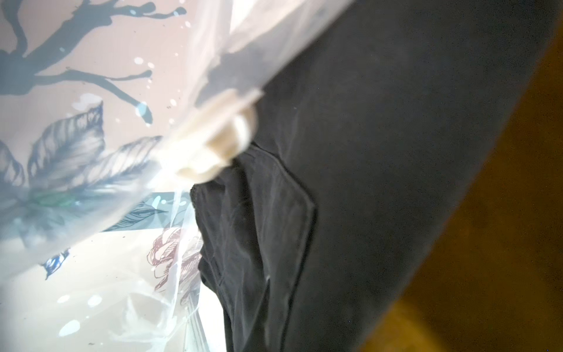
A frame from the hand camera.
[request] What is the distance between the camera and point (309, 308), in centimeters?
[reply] 7.1 centimeters.
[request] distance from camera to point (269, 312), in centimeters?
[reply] 7.1 centimeters.
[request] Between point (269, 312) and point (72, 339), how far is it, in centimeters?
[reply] 64.3 centimeters.
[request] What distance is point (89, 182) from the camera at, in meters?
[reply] 0.395 meters.
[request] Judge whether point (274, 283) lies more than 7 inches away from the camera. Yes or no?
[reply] No.
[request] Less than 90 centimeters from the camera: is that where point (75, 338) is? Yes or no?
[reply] Yes.
